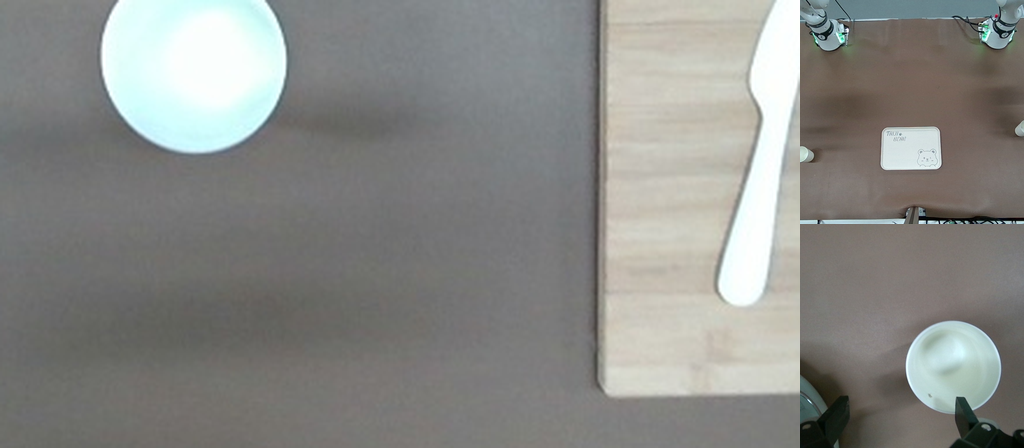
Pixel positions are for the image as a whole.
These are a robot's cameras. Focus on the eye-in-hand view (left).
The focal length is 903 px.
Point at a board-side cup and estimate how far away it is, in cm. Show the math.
Pixel: (194, 61)
Edges: (101, 59), (287, 59)
Size in the image = 287 - 101 = 186 px
Physical size ~ 7.7 cm
Depth = focal length * physical size / size in the image = 903 * 7.7 / 186 = 37.4 cm
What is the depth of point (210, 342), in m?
0.471
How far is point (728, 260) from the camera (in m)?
0.441
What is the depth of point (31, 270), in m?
0.467
